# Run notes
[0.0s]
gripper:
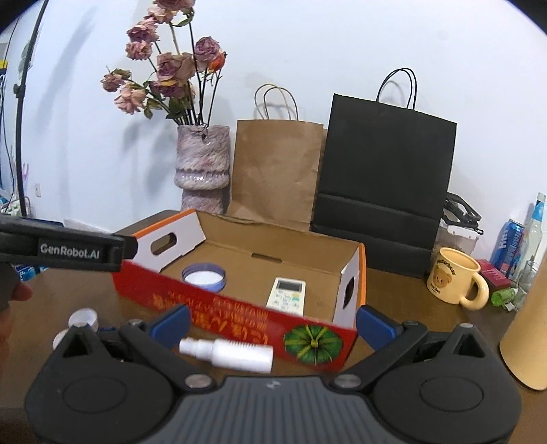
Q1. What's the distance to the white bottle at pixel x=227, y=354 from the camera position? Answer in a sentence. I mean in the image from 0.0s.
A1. It's about 23.4 cm away.

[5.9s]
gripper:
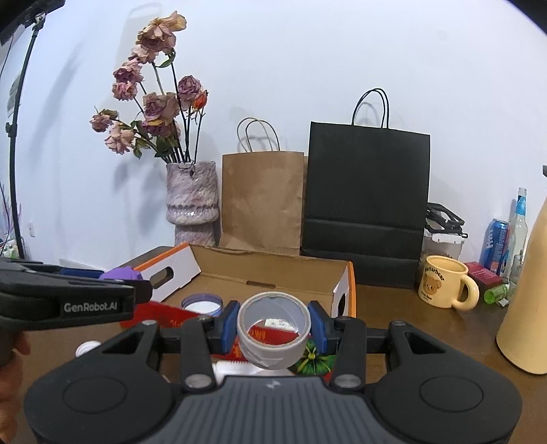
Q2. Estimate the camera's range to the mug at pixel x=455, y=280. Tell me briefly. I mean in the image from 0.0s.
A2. Looks like 37.1 cm.

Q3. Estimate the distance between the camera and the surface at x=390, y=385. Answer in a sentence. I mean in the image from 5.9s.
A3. The surface at x=390, y=385 sits about 5.1 cm away.

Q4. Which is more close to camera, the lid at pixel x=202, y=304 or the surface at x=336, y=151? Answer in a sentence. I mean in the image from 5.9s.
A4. The lid at pixel x=202, y=304 is the nearer one.

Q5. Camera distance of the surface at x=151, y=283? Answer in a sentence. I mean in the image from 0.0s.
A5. I'd say 27.9 cm.

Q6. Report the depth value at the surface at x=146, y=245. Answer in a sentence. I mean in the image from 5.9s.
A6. It's 77.9 cm away.

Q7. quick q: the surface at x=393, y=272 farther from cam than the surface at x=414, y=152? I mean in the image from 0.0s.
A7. yes

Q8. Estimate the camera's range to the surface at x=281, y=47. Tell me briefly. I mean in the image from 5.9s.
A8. Around 51.1 cm.

